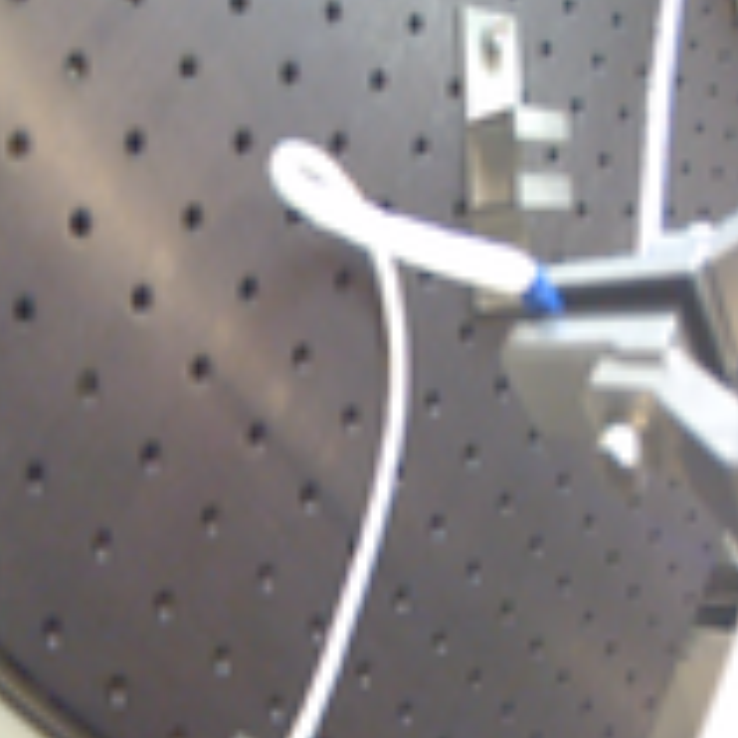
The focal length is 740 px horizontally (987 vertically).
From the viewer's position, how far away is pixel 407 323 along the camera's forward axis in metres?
0.256

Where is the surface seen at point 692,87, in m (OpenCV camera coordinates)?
(0.174, -0.113, 0.356)

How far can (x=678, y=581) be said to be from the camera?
1.180 ft

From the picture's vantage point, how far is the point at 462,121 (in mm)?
267

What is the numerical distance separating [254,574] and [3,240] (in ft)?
0.354

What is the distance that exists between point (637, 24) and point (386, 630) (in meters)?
0.244

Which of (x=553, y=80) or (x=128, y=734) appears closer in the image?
(x=128, y=734)

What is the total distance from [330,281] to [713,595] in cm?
59.5

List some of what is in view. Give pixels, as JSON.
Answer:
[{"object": "cable", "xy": [421, 247]}]

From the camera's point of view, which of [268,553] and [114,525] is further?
[268,553]

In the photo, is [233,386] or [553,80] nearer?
[233,386]

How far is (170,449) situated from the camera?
21.1 centimetres

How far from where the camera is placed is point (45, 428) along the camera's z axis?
0.622 feet

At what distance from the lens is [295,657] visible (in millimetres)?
235

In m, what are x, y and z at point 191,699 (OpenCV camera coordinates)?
(-0.055, 0.078, 0.215)

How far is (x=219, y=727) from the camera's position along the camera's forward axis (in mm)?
221

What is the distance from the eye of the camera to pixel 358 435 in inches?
9.71

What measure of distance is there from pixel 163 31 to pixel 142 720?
0.156 meters
